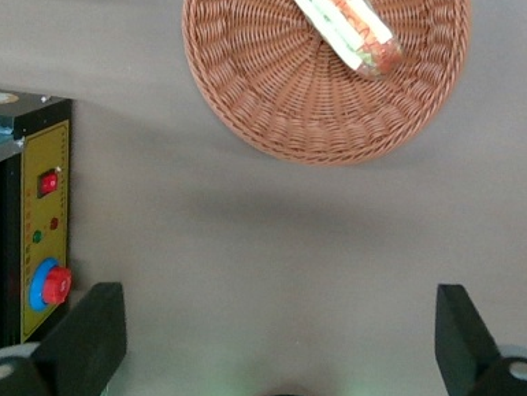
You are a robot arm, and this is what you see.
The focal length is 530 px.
Q1. what correction lines the end effector up with the sandwich? horizontal and vertical
Tell me briefly.
A1. Approximately 3.0 centimeters to the right and 9.6 centimeters up.

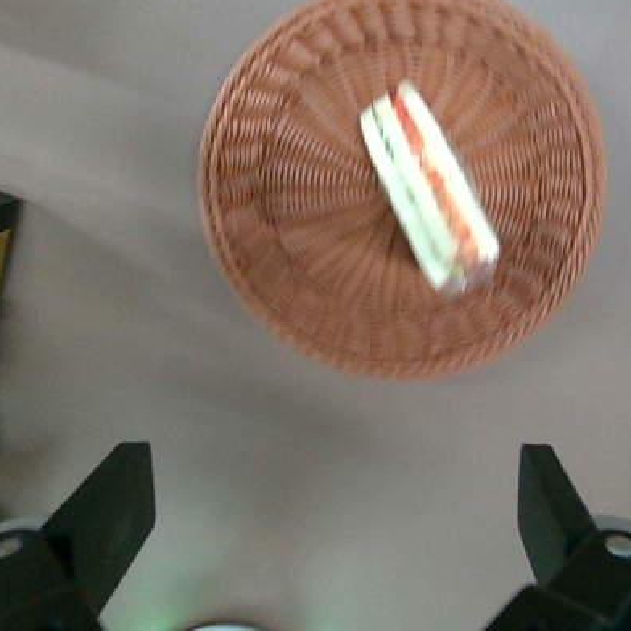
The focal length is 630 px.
Q2. what correction lines the end effector up with the round reddish-brown wicker basket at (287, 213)? horizontal and vertical
Tell me briefly.
A2. Approximately 6.5 centimeters to the left and 2.8 centimeters up.

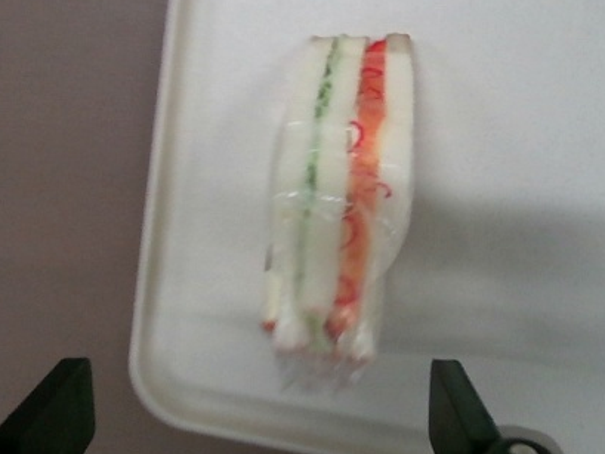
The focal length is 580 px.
Q3. what correction lines the end effector up with the cream tray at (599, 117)? horizontal and vertical
Tell me briefly.
A3. Approximately 14.5 centimeters to the right and 6.5 centimeters up.

